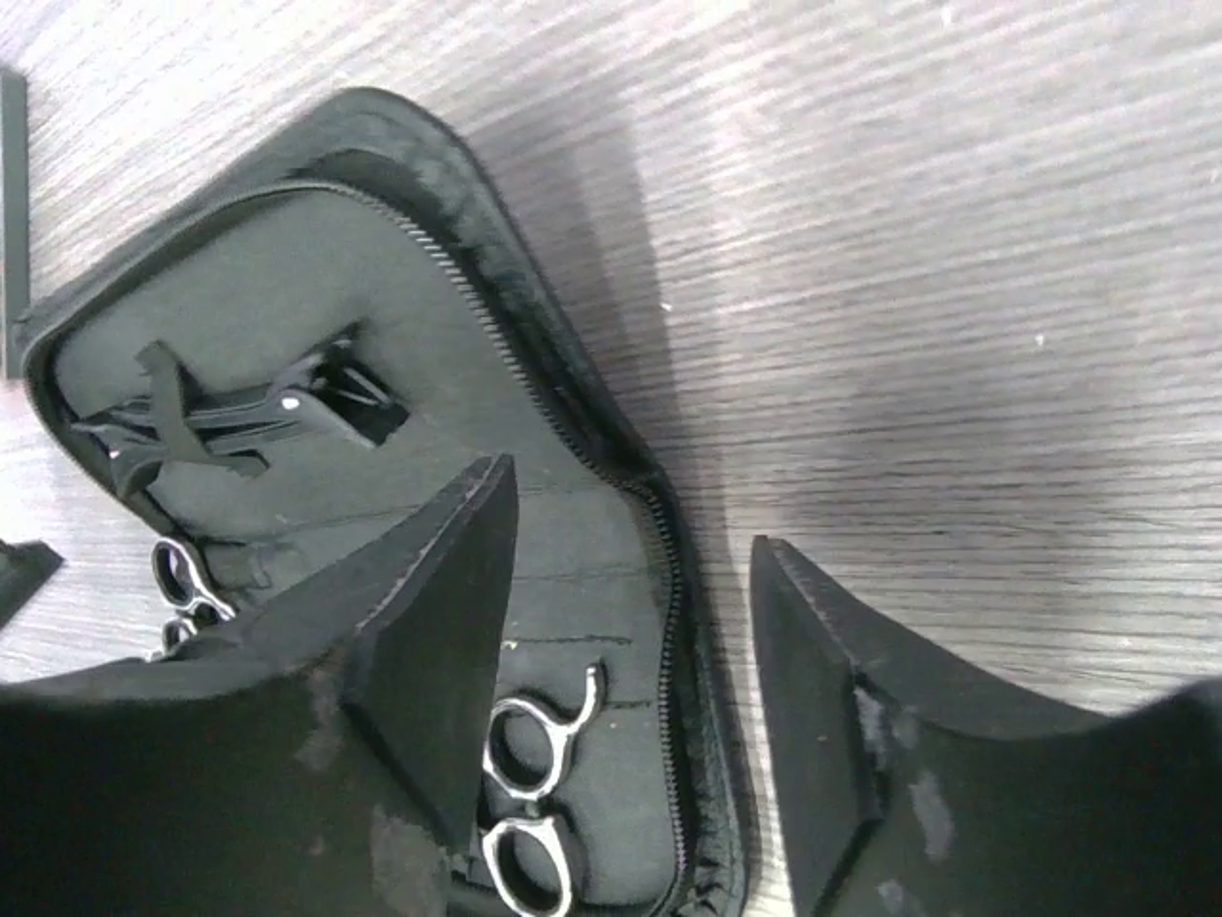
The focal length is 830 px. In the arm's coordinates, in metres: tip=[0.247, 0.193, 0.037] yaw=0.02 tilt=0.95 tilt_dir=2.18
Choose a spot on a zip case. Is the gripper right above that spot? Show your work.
Zip case: at (316, 344)
Spot straight below the gripper: (683, 535)
Gap right in the picture ≈ -0.070 m
Gap up in the picture ≈ 0.038 m
Picture right, in the arm's axes = (cos(yaw), sin(yaw)) = (cos(0.02), sin(0.02)) = (1.000, 0.020)
Picture up, in the arm's axes = (-sin(yaw), cos(yaw)) = (-0.020, 1.000)
Move = gap right × picture right + gap up × picture up = -0.070 × (1.000, 0.020) + 0.038 × (-0.020, 1.000) = (-0.071, 0.037) m
Target = tip + move = (0.247, 0.193) + (-0.071, 0.037) = (0.176, 0.230) m
Distance to move = √((-0.071)² + 0.037²) = 0.080 m
Lined up (within 0.02 m)? 0.080 ≥ 0.02, so no
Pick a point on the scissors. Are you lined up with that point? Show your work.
Scissors: at (529, 791)
Spot straight below the gripper: (683, 535)
Gap right in the picture ≈ -0.041 m
Gap up in the picture ≈ -0.067 m
Picture right, in the arm's axes = (cos(yaw), sin(yaw)) = (cos(0.02), sin(0.02)) = (1.000, 0.020)
Picture up, in the arm's axes = (-sin(yaw), cos(yaw)) = (-0.020, 1.000)
Move = gap right × picture right + gap up × picture up = -0.041 × (1.000, 0.020) + (-0.067) × (-0.020, 1.000) = (-0.040, -0.068) m
Target = tip + move = (0.247, 0.193) + (-0.040, -0.068) = (0.207, 0.125) m
Distance to move = √((-0.040)² + (-0.068)²) = 0.079 m
Lined up (within 0.02 m)? 0.079 ≥ 0.02, so no
